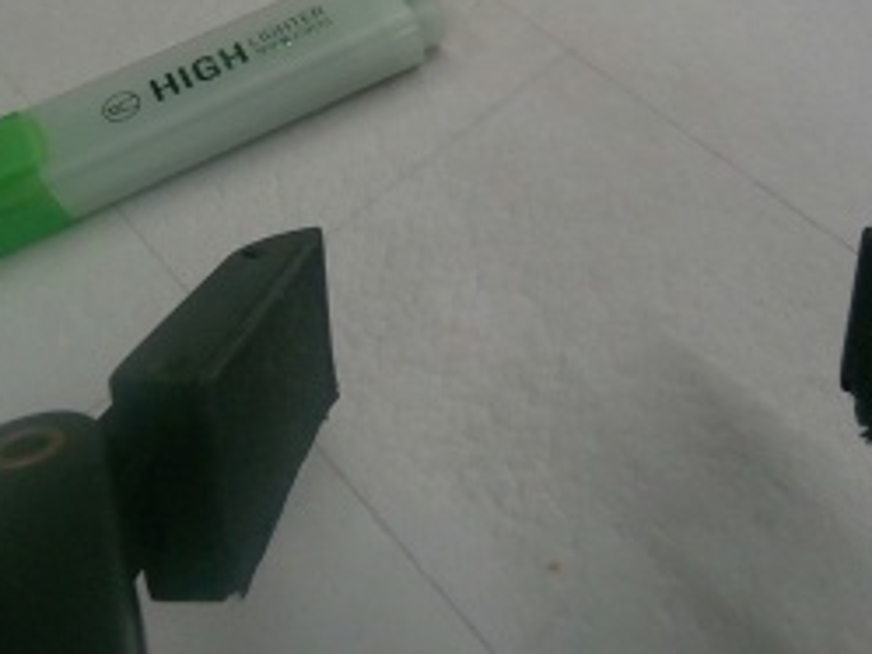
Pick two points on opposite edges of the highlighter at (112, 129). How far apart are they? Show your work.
Physical size: about 2.2 cm
Opposite edges: (92, 85), (140, 190)
Apparent size = sqrt((140 - 92)^2 + (190 - 85)^2) = 115 px
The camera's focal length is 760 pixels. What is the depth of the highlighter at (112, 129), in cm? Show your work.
Depth = focal length * physical size / apparent size = 760 * 2.2 / 115 = 14.5 cm
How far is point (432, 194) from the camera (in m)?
0.148
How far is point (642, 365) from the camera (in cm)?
13.0
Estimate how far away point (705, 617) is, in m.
0.110
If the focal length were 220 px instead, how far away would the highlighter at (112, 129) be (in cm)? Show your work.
Depth = focal length * physical size / apparent size = 220 * 2.2 / 115 = 4.2 cm
